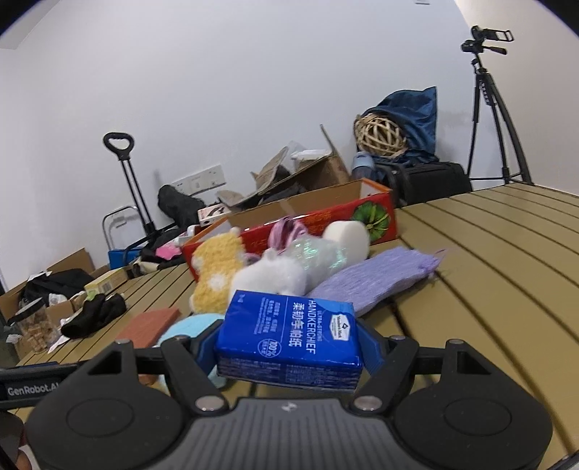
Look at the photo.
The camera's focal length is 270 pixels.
1. What depth would a depth sensor at the camera report for the tripod at (x=484, y=83) (mm)?
I'd estimate 625 mm.
2. How much more depth does the point at (x=146, y=86) have than the blue handkerchief tissue pack at (x=290, y=333) (mm)?
The point at (x=146, y=86) is 853 mm farther back.
3. Can you tell how much farther the camera is from the purple pouch at (x=376, y=278) than from the point at (x=174, y=347) (mm)?
About 133 mm further away.
